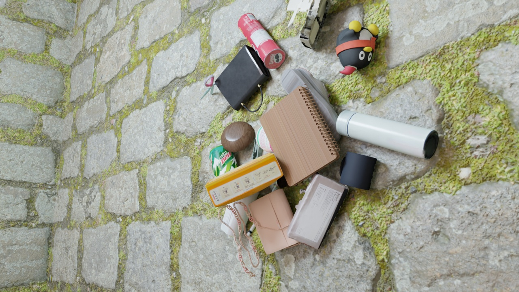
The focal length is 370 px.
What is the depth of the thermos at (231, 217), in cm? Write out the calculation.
Opposite edges: (249, 195), (232, 236)
True span across the view ~ 13.6 cm
Span in the image = sqrt((249 - 232)**2 + (236 - 195)**2) = 44 px
Distance from the camera = focal length * true span / span in the image = 370 * 13.6 / 44 = 114.4 cm
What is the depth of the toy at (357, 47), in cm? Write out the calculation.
Opposite edges: (352, 20), (351, 73)
True span across the view ~ 13.2 cm
Span in the image = sqrt((352 - 351)**2 + (73 - 20)**2) = 53 px
Distance from the camera = focal length * true span / span in the image = 370 * 13.2 / 53 = 92.2 cm
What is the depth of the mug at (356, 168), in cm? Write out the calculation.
Opposite edges: (340, 166), (372, 175)
True span across the view ~ 8.2 cm
Span in the image = sqrt((372 - 340)**2 + (175 - 166)**2) = 33 px
Distance from the camera = focal length * true span / span in the image = 370 * 8.2 / 33 = 91.9 cm
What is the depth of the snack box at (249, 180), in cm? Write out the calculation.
Opposite edges: (209, 196), (279, 164)
True span across the view ~ 20.9 cm
Span in the image = sqrt((279 - 209)**2 + (196 - 164)**2) = 77 px
Distance from the camera = focal length * true span / span in the image = 370 * 20.9 / 77 = 100.4 cm
